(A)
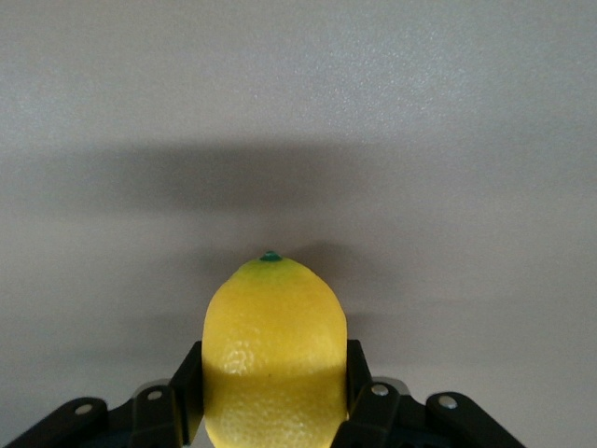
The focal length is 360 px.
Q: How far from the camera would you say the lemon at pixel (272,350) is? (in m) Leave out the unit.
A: 0.127
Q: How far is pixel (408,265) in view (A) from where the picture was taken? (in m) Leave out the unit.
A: 0.171
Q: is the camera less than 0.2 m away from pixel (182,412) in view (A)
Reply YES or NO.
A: YES.
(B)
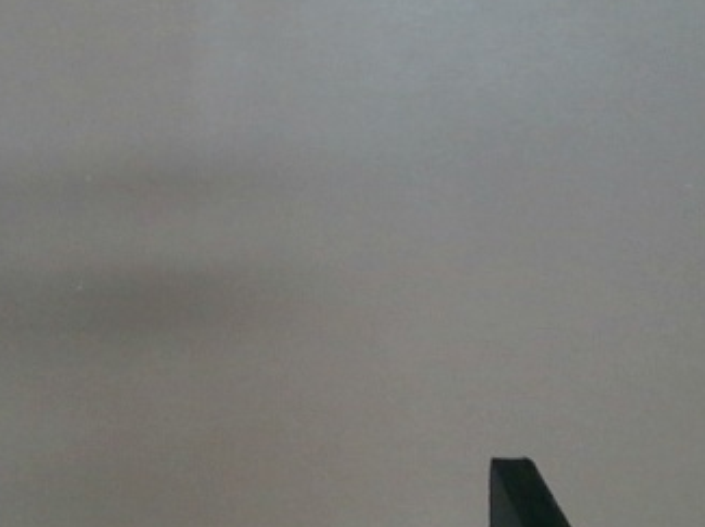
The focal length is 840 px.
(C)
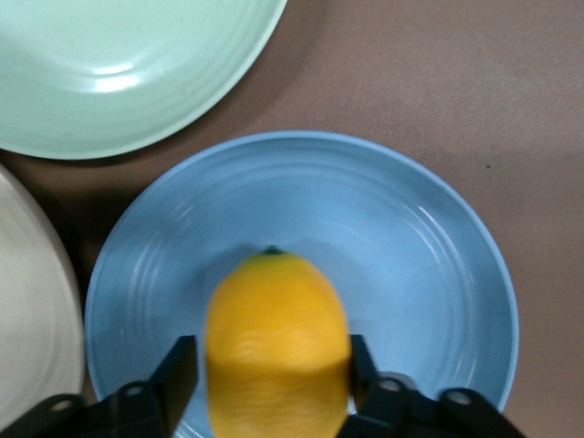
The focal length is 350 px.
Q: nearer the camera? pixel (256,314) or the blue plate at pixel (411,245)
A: pixel (256,314)
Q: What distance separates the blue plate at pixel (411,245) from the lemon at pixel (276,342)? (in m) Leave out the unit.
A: 0.079
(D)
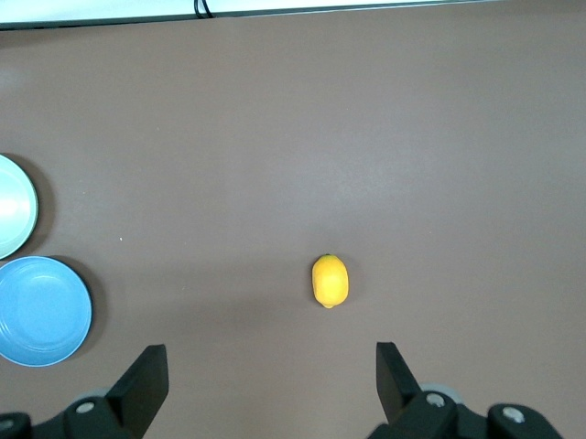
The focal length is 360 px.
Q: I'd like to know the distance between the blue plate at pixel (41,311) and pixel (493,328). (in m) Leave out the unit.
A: 0.829
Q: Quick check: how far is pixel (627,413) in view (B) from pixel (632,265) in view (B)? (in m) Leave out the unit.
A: 0.116
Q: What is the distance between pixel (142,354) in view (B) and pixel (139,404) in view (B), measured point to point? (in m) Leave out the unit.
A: 0.040
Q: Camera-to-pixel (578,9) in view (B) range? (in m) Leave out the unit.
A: 0.601
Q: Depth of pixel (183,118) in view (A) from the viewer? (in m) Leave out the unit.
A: 0.156
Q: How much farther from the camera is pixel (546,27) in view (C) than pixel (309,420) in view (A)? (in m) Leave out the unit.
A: 0.033
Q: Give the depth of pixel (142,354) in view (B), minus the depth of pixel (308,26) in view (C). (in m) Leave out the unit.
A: 0.480
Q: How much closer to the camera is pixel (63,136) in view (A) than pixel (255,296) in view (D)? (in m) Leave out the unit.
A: 0.489
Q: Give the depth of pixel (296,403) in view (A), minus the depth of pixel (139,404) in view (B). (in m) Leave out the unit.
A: -0.526
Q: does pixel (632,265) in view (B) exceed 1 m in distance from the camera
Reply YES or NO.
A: NO.
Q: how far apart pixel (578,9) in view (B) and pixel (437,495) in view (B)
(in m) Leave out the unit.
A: 0.384
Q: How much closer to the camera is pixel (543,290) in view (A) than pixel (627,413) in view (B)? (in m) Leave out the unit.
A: 0.500
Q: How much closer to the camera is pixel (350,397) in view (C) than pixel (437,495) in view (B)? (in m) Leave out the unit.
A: 0.542
